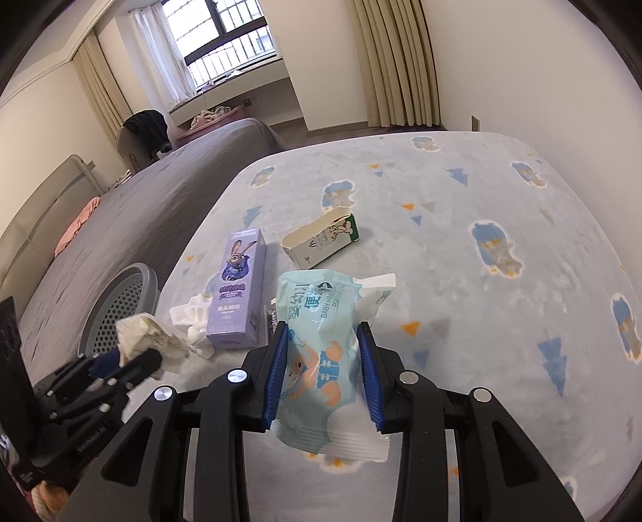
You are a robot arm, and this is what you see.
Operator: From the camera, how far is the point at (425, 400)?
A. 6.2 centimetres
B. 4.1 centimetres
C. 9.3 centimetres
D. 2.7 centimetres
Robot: A
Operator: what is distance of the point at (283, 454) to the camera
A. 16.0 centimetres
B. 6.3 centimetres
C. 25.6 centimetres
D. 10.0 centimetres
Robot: A
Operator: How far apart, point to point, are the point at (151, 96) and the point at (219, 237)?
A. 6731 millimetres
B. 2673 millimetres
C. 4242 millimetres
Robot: B
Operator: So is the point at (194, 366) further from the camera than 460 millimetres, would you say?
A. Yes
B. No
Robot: B
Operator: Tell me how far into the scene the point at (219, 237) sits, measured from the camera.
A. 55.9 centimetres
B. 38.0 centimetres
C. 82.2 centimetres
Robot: B
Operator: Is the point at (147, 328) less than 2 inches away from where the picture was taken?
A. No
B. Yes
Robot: A
